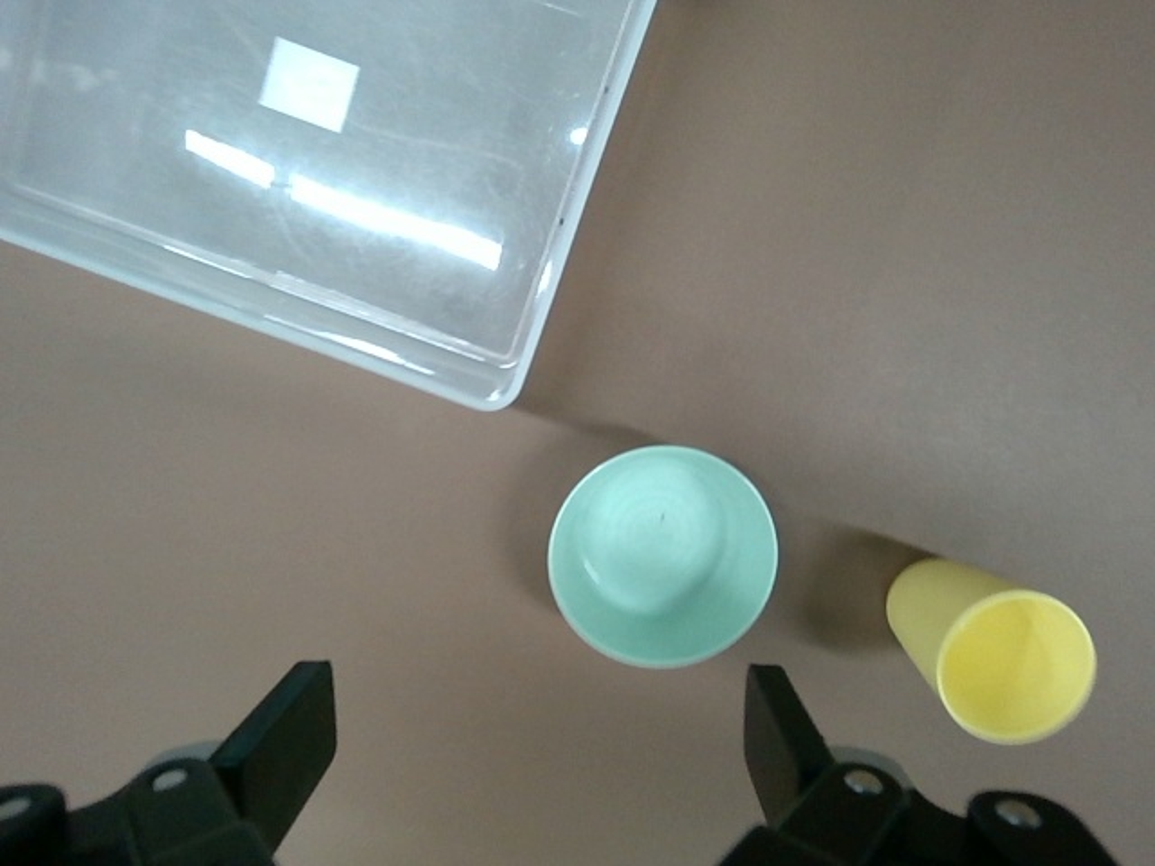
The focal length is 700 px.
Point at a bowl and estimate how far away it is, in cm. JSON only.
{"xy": [663, 554], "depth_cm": 40.6}
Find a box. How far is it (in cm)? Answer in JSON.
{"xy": [578, 199], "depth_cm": 34.2}
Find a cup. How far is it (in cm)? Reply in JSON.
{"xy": [997, 652], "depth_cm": 38.1}
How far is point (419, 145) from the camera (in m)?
0.368
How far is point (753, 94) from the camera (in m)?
0.366
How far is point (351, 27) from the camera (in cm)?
35.9
